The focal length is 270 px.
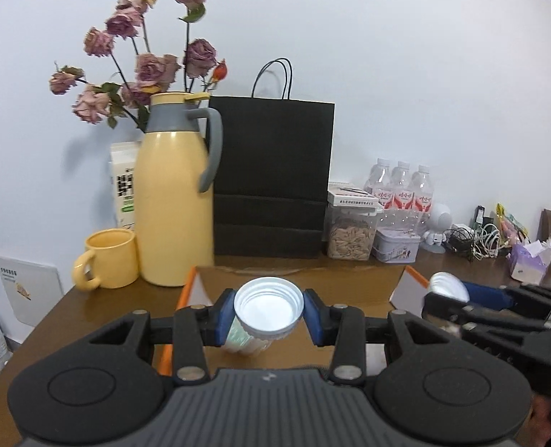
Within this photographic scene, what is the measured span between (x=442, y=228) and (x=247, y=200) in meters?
0.532

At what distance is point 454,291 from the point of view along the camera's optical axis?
176 mm

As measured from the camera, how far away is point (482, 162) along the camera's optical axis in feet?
2.138

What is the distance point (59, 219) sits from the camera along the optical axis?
623 millimetres

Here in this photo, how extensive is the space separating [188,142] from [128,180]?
0.161 metres

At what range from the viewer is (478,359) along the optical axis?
52 mm

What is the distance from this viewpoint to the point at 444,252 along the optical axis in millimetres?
653

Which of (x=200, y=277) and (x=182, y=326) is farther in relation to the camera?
(x=200, y=277)

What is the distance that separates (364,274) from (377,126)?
0.413 meters

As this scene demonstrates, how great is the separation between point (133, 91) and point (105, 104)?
2.42 inches

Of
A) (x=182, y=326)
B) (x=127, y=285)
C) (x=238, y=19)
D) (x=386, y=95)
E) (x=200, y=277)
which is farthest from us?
(x=386, y=95)

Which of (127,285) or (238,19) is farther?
(238,19)

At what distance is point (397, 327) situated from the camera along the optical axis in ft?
0.271

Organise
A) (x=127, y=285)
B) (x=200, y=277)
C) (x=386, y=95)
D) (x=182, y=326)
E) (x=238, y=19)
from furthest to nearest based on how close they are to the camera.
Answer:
(x=386, y=95), (x=238, y=19), (x=127, y=285), (x=200, y=277), (x=182, y=326)

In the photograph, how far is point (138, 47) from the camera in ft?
1.659

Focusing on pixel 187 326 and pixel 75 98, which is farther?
pixel 75 98

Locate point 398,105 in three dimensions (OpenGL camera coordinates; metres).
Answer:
(0.319, 0.307, -0.597)

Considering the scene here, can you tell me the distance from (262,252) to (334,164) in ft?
0.910

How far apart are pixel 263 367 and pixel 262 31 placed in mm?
675

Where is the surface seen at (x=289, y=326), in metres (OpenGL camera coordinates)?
(0.007, -0.052, -0.130)

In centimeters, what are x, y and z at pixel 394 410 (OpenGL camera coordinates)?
(2.6, -4.0, -4.3)

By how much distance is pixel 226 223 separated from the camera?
0.546 meters

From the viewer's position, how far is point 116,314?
0.323 m
